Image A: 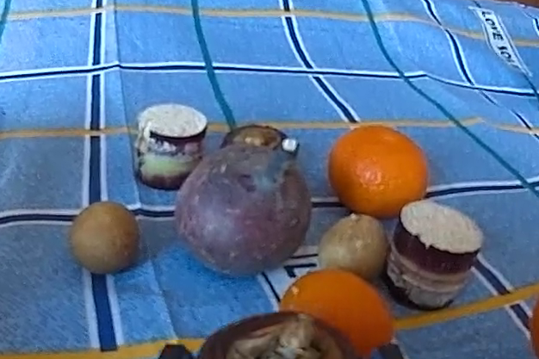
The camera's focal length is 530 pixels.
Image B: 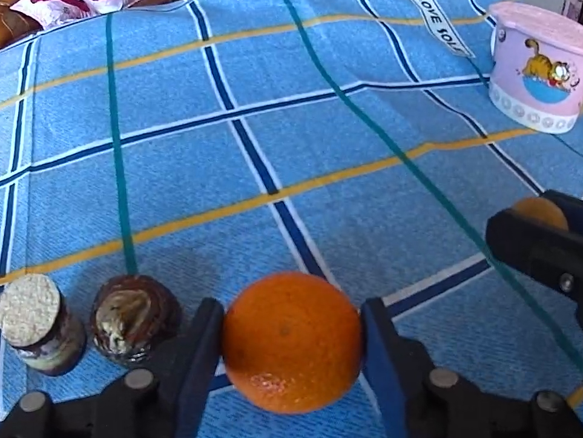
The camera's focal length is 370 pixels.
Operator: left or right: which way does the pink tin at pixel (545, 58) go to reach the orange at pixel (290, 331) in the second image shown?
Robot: Left
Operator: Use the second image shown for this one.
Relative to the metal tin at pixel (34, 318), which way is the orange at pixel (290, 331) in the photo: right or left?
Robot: Right
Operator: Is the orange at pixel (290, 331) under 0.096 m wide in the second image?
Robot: Yes
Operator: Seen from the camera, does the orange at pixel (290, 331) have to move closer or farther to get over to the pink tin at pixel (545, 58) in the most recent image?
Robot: Farther
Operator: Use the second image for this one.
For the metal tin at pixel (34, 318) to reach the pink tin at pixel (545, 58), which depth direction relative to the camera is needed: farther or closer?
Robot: Farther
